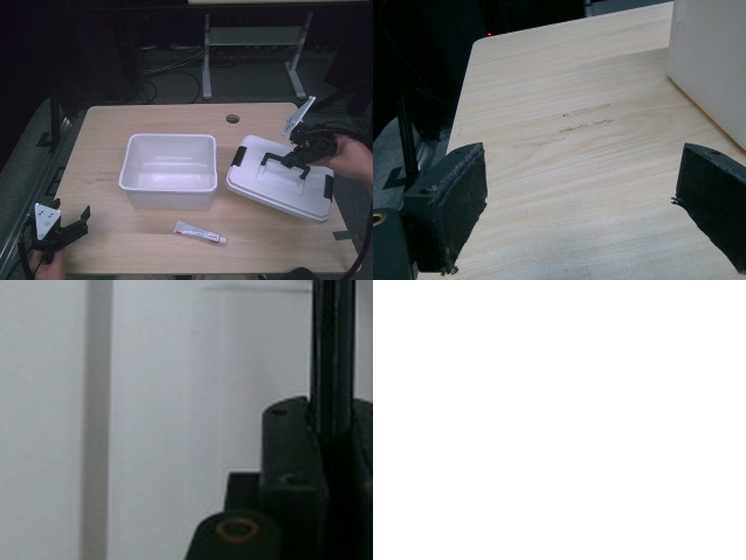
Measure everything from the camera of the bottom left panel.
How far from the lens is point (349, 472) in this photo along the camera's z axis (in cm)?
8.7

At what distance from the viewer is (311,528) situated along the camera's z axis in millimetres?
75

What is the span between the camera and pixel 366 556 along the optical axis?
74 mm

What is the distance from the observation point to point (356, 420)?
93mm
